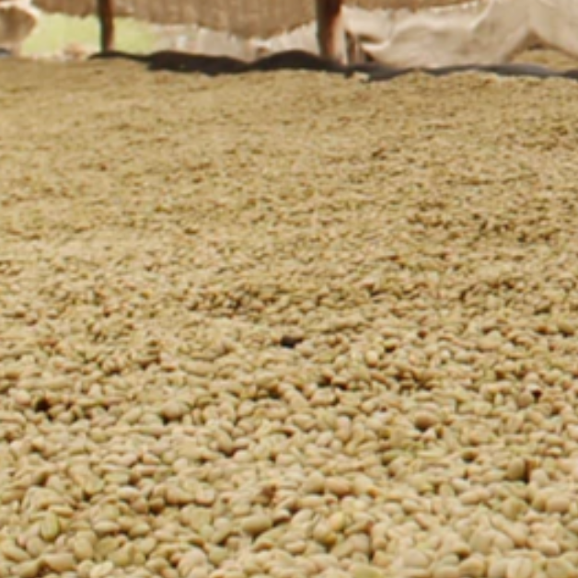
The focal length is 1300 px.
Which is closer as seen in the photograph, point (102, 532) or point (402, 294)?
point (102, 532)

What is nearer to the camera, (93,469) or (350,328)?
(93,469)

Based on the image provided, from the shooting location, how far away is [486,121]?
11.2 feet

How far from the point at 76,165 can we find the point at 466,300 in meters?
1.70

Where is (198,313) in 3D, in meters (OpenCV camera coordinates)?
(-0.15, 0.04, 2.15)

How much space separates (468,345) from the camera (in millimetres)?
1910

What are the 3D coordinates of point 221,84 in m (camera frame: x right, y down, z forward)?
(-0.25, -0.77, 4.83)

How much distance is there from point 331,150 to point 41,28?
36.1 ft

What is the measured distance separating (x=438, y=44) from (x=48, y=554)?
13.3 feet

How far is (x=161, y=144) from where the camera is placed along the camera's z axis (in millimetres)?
3700

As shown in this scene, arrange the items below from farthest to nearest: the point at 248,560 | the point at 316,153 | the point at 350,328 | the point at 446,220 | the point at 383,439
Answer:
the point at 316,153 → the point at 446,220 → the point at 350,328 → the point at 383,439 → the point at 248,560

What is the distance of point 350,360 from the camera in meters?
1.88

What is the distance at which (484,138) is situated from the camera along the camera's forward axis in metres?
3.25

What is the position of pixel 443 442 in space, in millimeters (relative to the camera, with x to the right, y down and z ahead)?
(189, 186, 1626)

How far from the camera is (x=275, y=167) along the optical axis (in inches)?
126

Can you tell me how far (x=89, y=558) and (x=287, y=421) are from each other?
0.37 m

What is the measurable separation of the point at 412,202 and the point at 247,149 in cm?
86

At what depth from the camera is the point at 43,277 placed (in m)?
2.40

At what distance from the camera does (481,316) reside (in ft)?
6.65

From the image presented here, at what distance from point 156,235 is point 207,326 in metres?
0.63

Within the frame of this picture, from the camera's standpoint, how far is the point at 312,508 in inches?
58.9

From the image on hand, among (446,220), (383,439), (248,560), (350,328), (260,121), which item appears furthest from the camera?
(260,121)

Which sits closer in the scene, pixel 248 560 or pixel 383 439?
pixel 248 560
